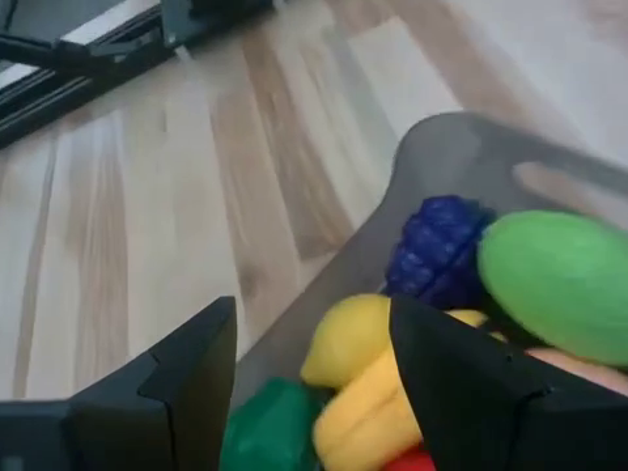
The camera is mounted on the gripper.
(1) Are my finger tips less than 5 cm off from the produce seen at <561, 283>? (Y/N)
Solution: N.
